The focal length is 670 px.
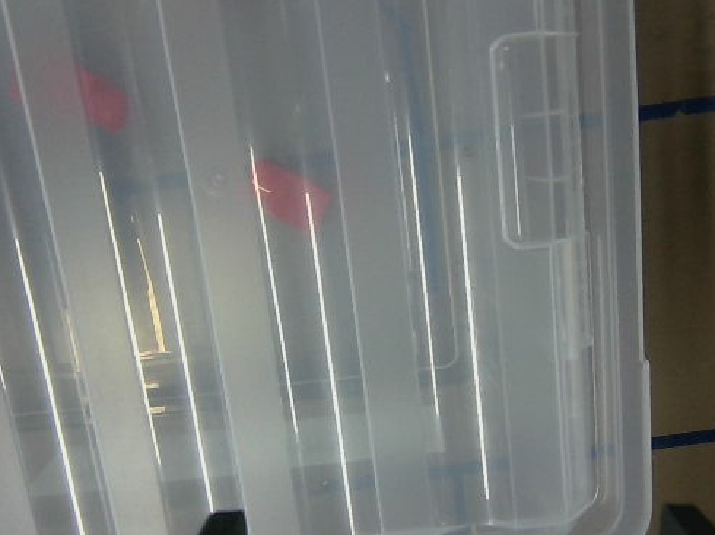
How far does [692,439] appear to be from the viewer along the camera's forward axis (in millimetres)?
478

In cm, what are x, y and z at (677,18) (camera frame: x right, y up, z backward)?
(20.5, 16.0, -42.1)

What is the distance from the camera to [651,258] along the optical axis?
45.3cm

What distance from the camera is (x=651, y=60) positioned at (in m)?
0.427

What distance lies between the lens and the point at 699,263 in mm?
451

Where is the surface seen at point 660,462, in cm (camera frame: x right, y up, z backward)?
(22.4, -14.5, -48.4)

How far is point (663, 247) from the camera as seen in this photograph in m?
0.450

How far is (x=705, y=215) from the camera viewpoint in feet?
1.458

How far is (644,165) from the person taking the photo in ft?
1.444

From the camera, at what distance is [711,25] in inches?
16.55

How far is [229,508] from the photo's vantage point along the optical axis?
1.254 feet
